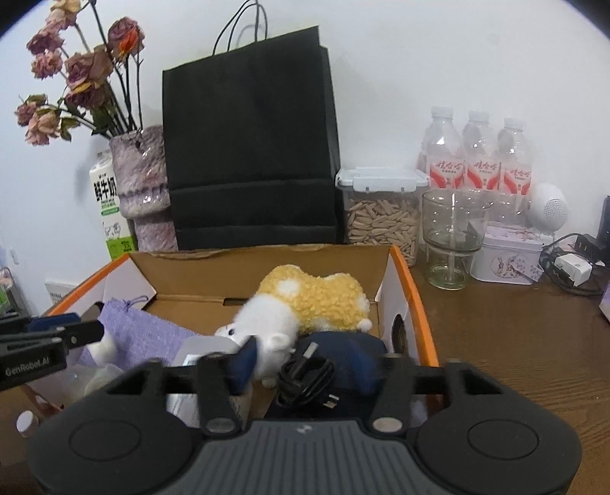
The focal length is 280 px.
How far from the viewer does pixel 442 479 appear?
0.04 metres

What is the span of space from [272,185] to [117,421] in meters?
0.34

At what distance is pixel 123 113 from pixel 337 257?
0.43 metres

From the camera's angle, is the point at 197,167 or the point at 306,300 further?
the point at 197,167

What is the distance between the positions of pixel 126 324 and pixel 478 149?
1.647 feet

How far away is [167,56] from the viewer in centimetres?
37.7

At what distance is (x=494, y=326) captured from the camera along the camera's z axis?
25.0 cm

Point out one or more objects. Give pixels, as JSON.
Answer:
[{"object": "coiled black cable", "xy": [305, 374]}]

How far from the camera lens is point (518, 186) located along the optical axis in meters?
0.33

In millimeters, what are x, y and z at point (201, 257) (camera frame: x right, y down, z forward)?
(-120, -21, 310)

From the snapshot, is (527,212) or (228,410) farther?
(527,212)

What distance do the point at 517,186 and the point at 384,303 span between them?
11.80 inches

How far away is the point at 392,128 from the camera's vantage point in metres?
0.39

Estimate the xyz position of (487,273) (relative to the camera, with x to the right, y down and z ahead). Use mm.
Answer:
(242, -2, 322)

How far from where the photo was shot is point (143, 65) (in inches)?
15.26

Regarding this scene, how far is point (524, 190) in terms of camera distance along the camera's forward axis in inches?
12.79

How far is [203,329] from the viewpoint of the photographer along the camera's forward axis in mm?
290

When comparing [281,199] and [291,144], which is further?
[281,199]
